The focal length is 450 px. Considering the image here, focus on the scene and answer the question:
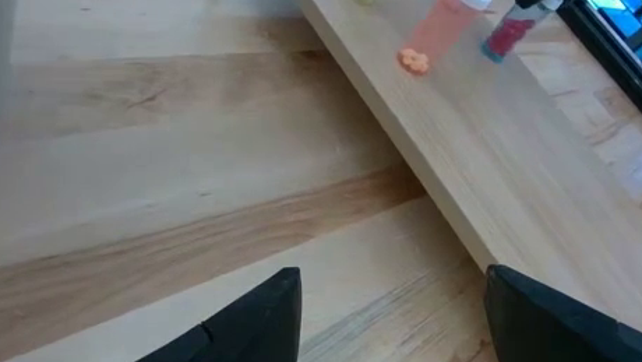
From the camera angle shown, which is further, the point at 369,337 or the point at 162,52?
the point at 162,52

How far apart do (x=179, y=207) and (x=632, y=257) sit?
0.295m

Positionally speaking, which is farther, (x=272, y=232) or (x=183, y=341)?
(x=272, y=232)

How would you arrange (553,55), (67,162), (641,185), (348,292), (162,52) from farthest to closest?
(553,55) > (641,185) > (162,52) > (348,292) > (67,162)

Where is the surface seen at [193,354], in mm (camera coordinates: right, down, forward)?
(-18, 25, 64)

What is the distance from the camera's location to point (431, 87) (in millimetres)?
294

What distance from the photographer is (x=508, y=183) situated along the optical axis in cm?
27.4

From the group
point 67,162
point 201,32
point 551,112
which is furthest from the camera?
point 551,112

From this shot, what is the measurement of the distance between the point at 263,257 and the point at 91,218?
0.077 metres

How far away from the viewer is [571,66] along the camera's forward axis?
1.874 ft

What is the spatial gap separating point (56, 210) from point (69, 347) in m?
0.058

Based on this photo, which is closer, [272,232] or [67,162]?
[67,162]

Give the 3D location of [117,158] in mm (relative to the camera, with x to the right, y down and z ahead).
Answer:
(-95, -10, 221)

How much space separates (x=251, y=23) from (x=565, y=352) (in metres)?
0.301

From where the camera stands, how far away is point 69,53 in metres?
0.241

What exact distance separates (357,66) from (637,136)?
0.472 m

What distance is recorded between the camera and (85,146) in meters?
0.217

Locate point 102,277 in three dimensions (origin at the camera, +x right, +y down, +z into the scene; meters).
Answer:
(-0.089, 0.040, 0.188)

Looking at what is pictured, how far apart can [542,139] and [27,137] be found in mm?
315

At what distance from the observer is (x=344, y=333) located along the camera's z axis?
220mm

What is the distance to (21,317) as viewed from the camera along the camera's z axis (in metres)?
0.168

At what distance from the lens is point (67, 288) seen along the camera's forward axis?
180 mm

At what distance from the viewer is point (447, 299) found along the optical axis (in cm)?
26.1
